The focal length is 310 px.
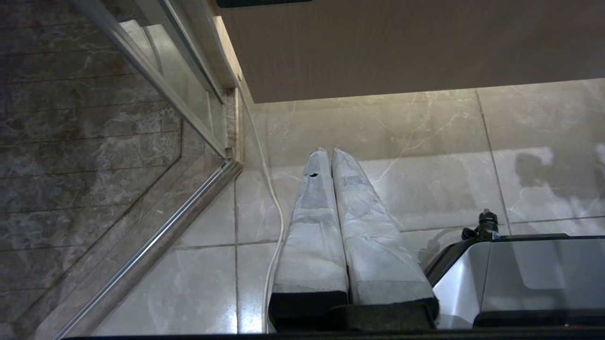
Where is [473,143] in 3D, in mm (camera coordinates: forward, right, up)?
(624, 368, 61)

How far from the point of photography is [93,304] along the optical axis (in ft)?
1.73

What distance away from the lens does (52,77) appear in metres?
0.66

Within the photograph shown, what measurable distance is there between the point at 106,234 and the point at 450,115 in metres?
0.72

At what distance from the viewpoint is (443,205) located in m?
0.59

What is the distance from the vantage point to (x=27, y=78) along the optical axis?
25.78 inches

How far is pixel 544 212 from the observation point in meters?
0.59

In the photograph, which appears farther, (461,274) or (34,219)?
(34,219)

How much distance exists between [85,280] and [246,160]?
359 millimetres

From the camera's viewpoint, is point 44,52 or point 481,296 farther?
point 44,52

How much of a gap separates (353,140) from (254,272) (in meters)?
0.33

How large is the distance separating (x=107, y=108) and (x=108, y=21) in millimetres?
456

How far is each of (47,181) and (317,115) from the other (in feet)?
1.80

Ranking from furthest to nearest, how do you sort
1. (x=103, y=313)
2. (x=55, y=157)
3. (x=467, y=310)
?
(x=55, y=157), (x=103, y=313), (x=467, y=310)

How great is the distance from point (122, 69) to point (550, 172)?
2.990 ft

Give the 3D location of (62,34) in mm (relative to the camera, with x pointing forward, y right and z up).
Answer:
(679, -515, 308)

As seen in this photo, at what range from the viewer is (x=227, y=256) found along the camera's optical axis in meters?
0.58

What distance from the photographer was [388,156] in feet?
2.05

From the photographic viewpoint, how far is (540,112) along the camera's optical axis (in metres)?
0.64

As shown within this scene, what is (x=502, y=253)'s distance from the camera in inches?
15.04

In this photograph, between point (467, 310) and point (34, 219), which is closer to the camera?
point (467, 310)

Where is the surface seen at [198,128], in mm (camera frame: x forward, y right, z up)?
(447, -143, 65)

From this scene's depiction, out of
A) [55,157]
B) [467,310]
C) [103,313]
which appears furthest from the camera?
[55,157]
